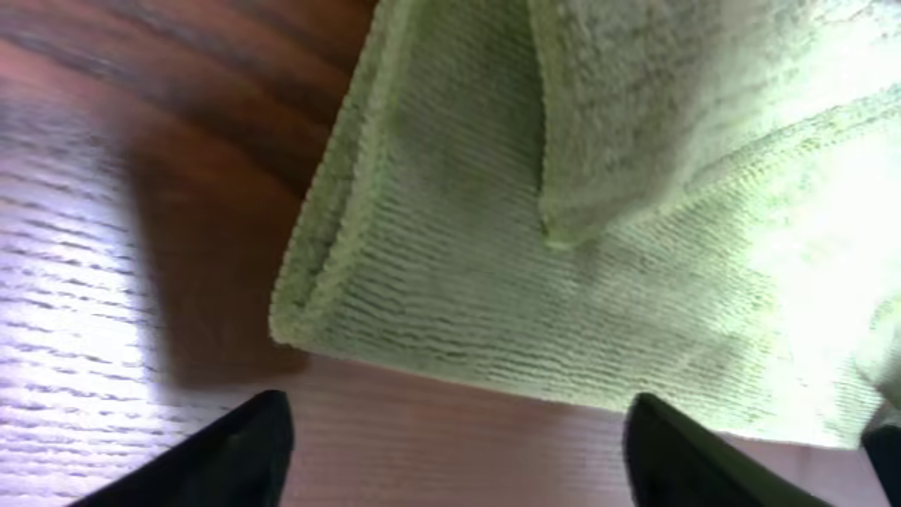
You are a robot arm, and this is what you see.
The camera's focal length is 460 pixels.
The gap from the gripper tips to the cloth at (711, 309) is around 103 millimetres.
